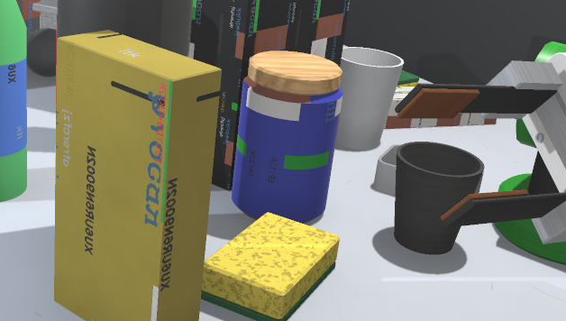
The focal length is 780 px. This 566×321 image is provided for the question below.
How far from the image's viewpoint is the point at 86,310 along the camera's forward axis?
49.7 centimetres

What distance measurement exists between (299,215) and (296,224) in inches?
2.01

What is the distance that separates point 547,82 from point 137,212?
0.23 metres

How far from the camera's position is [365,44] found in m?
1.26

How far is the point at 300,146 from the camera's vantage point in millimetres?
620

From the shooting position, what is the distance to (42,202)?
2.105ft

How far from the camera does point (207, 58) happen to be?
67.4cm

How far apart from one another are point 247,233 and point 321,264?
0.06 meters

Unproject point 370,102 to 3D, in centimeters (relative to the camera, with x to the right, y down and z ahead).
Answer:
(9.1, -6.0, 80.5)

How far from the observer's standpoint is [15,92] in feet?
2.00

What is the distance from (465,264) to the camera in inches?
24.68

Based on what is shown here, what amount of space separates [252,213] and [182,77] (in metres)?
0.26

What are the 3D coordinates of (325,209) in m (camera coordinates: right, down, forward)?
(0.038, 0.044, 0.690)

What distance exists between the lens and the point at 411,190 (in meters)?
0.61

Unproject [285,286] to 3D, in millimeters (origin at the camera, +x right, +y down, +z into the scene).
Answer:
(2, 83, 514)

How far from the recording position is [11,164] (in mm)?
628
